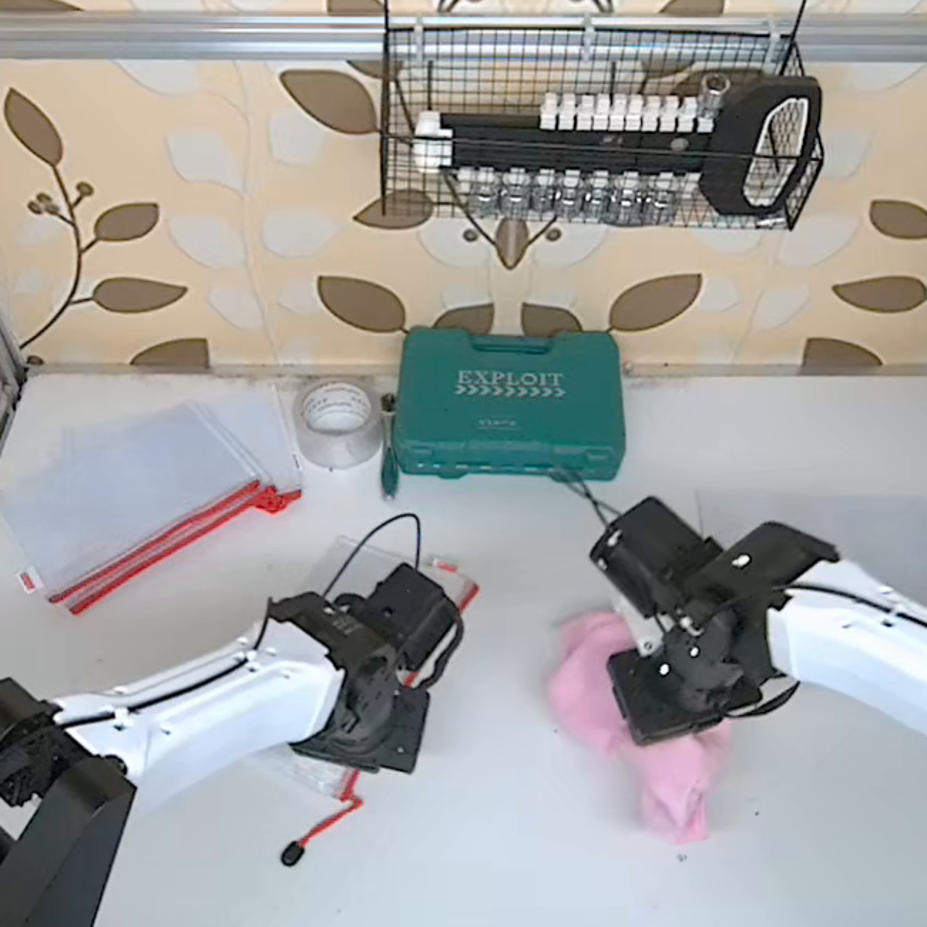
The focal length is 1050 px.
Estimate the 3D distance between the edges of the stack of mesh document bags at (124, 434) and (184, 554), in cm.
17.0
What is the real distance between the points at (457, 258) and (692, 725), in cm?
58.8
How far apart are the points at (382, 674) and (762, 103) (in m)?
0.530
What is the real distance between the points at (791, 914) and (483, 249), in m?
0.707
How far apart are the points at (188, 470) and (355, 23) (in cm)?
50.2
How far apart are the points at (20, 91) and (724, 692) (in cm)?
83.2
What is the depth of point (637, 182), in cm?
87.8
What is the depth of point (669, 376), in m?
1.231
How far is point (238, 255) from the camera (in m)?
1.137
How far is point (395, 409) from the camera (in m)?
1.162
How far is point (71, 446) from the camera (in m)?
1.156
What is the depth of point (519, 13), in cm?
93.5
